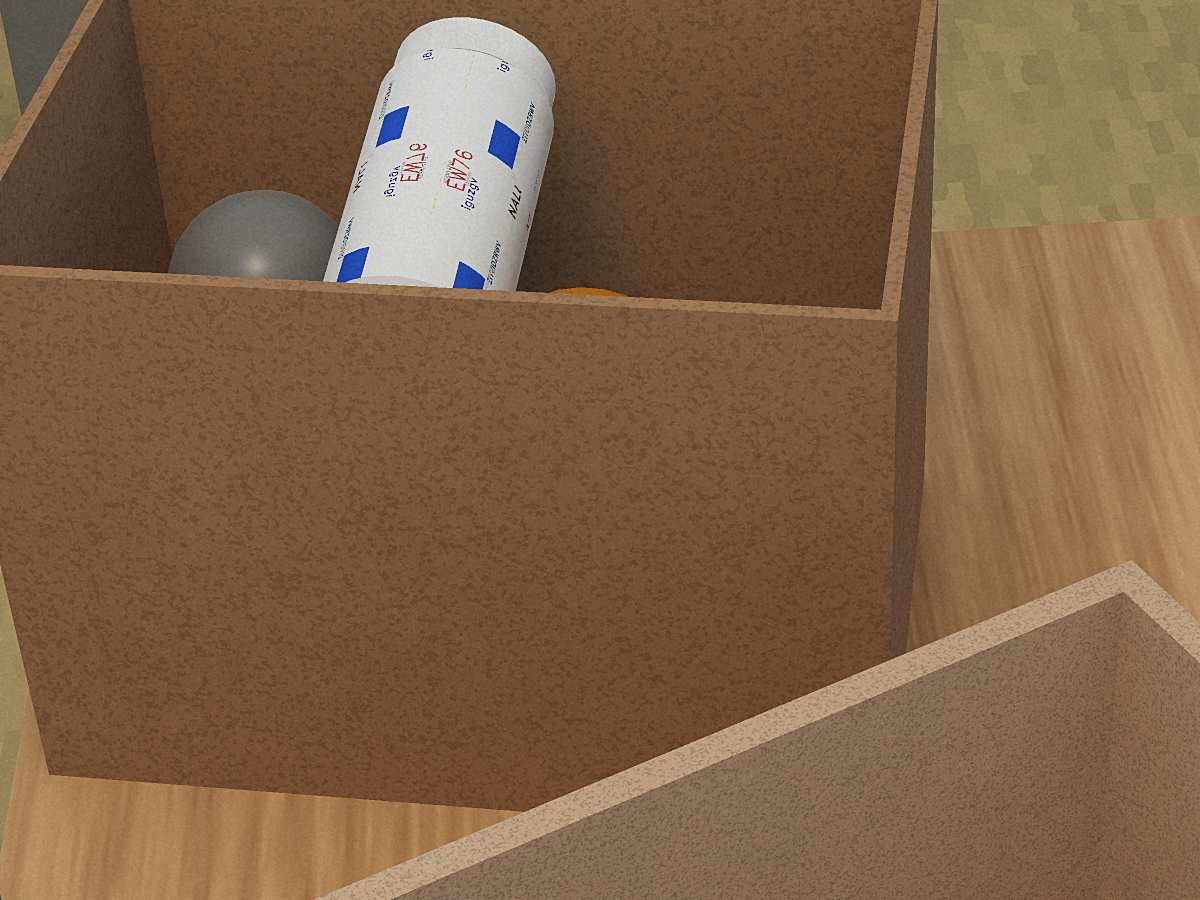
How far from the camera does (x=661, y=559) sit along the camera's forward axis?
3.033ft

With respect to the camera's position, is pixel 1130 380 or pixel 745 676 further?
pixel 1130 380

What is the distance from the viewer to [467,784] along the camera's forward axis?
1.003 metres

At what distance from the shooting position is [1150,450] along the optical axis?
114.8 centimetres

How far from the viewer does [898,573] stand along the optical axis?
3.147 ft

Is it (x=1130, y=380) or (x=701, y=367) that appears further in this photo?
(x=1130, y=380)

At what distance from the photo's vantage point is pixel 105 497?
3.099 feet

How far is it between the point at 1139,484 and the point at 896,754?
0.347 metres

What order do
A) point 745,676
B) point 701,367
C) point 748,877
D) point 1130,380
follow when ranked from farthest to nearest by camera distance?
point 1130,380, point 745,676, point 701,367, point 748,877

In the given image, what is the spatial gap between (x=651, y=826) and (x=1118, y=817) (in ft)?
0.566

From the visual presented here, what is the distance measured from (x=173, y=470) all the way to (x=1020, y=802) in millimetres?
291

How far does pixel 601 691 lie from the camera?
96.5 centimetres

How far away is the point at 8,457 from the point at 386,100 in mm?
174

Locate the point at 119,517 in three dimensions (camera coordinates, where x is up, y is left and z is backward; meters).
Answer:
(-0.022, 0.159, -0.949)

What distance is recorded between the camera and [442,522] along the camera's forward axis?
0.929 m

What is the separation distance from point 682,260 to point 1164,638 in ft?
1.072

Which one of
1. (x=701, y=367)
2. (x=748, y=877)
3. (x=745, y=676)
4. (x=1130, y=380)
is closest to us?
(x=748, y=877)

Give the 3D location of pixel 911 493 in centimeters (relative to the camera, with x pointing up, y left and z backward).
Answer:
(-1.6, -11.1, -102.8)

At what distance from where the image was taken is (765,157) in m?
1.055

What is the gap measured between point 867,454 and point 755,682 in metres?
0.105

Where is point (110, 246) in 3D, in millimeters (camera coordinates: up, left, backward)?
(74, 179, -1050)

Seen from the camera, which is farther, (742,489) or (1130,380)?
(1130,380)

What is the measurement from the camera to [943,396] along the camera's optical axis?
1.182 m
